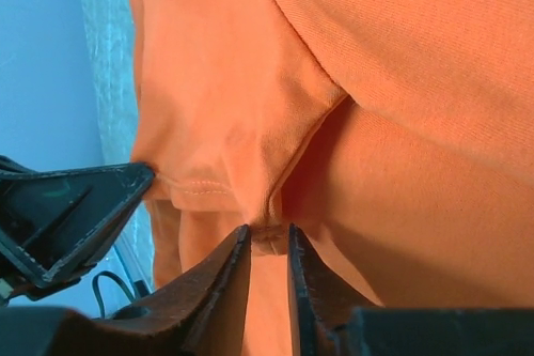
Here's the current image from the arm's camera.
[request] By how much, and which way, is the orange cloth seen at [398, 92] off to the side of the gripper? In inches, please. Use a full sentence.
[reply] The left/right gap between the gripper fingers and the orange cloth seen at [398, 92] measures 1.3 inches to the right.
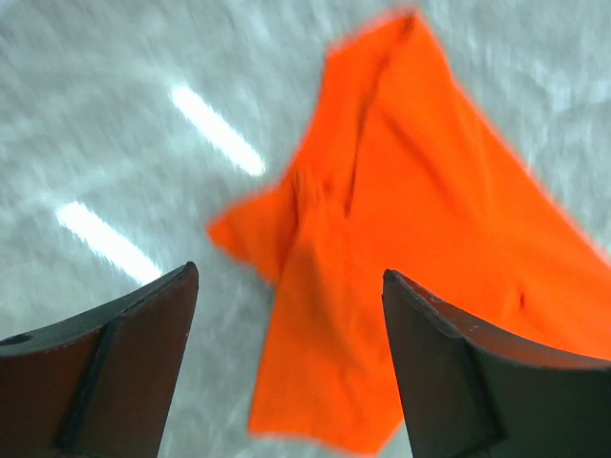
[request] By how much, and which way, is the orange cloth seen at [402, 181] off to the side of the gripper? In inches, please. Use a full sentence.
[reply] The left/right gap between the gripper fingers and the orange cloth seen at [402, 181] measures 3.1 inches to the right.
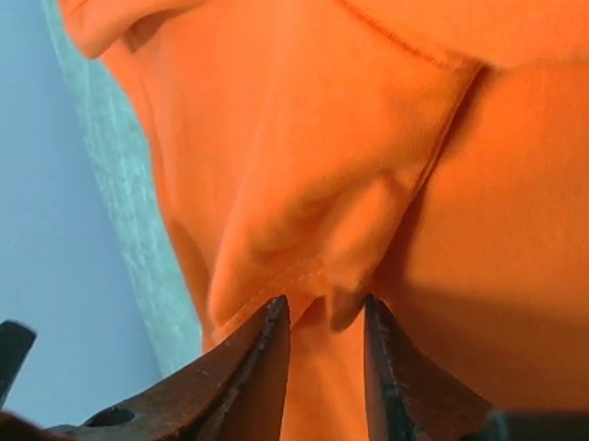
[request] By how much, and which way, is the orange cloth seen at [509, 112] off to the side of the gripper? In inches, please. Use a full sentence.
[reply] The left/right gap between the gripper fingers and the orange cloth seen at [509, 112] measures 1.3 inches to the right.
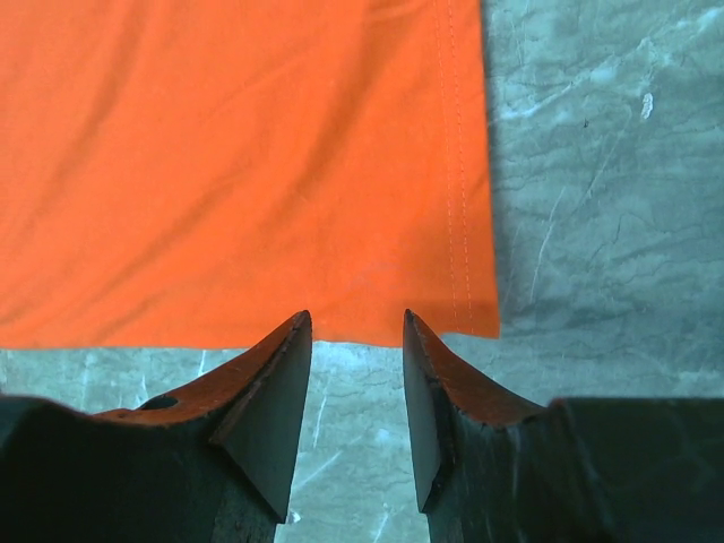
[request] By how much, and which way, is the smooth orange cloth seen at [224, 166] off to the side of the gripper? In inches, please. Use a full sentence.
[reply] The left/right gap between the gripper fingers and the smooth orange cloth seen at [224, 166] measures 2.7 inches to the left.
